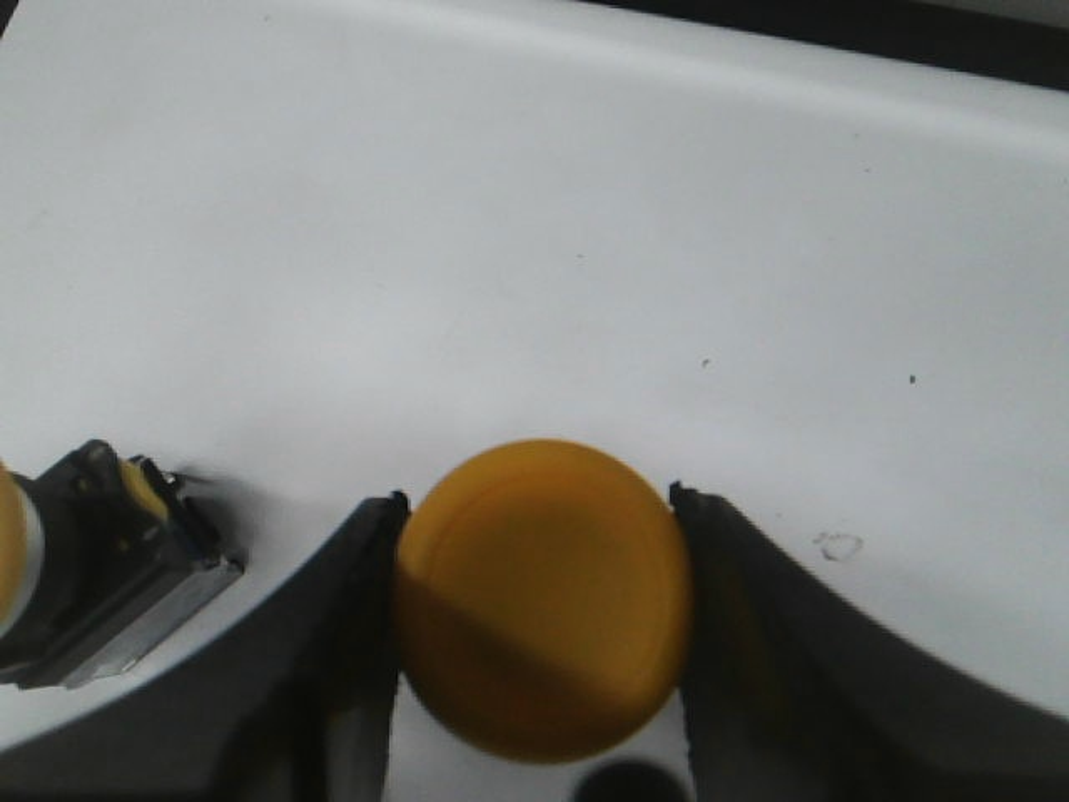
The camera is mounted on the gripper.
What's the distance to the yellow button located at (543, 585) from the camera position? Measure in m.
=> Roughly 0.100 metres from the viewpoint.
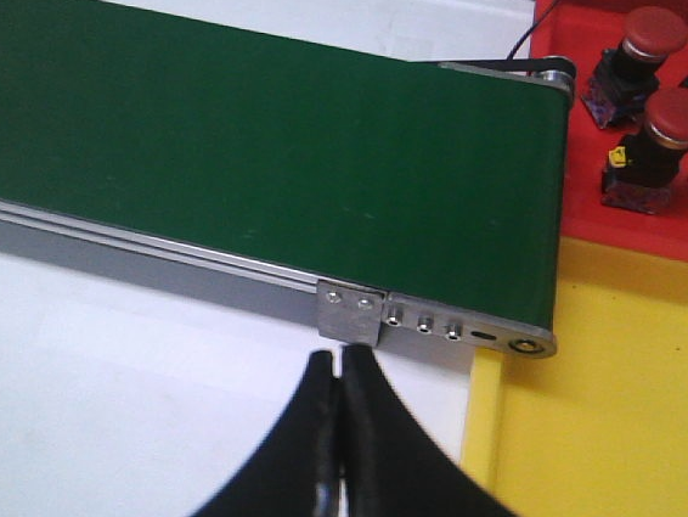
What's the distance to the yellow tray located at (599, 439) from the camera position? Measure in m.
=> Roughly 0.313 metres from the viewpoint.
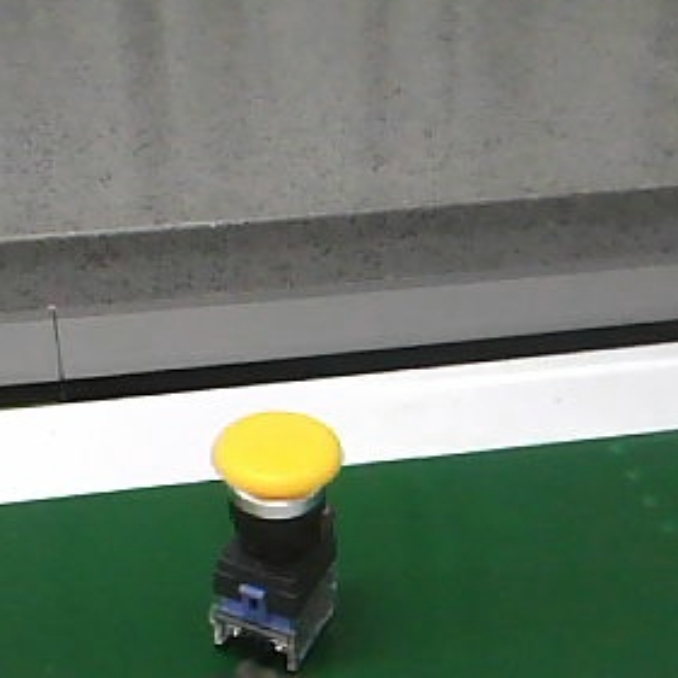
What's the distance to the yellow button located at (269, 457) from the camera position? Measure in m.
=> Roughly 0.334 metres from the viewpoint.
